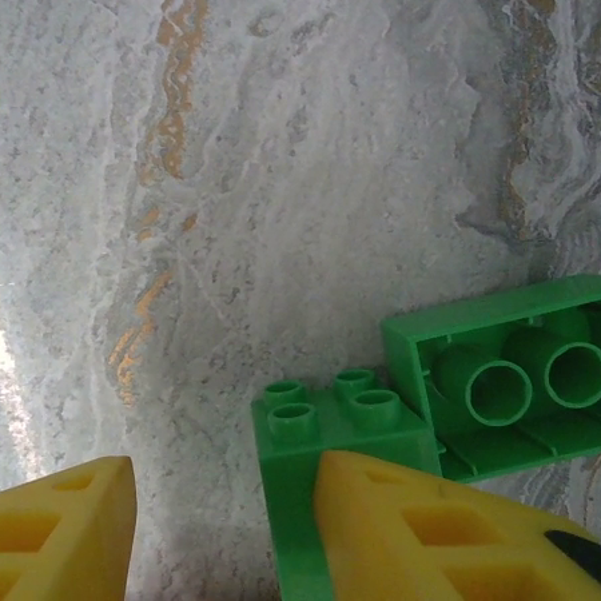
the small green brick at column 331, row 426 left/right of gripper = right
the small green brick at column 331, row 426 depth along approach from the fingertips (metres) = 0.011
